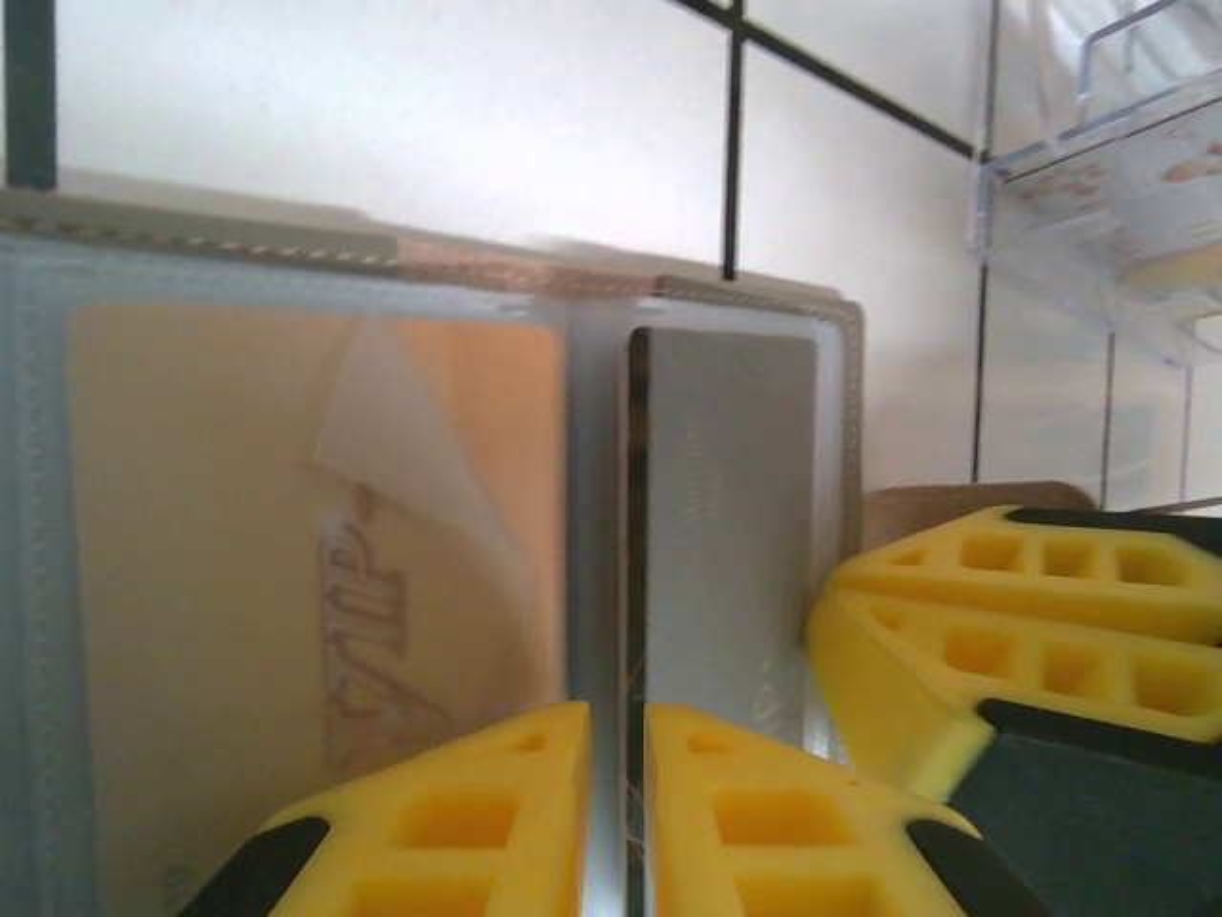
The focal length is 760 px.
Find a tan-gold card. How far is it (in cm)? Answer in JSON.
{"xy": [319, 511], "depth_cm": 8.4}
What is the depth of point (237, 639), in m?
0.079
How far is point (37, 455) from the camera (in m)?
0.070
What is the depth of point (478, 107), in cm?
10.2
